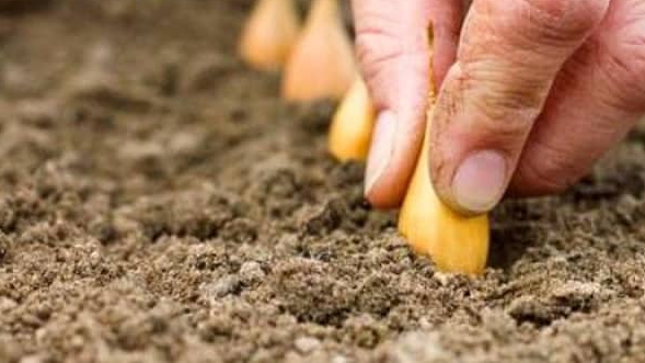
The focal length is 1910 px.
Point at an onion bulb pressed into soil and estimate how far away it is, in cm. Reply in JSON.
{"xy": [441, 218], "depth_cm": 36.0}
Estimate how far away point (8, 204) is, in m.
0.385
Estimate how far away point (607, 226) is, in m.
0.382
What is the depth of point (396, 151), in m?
0.372
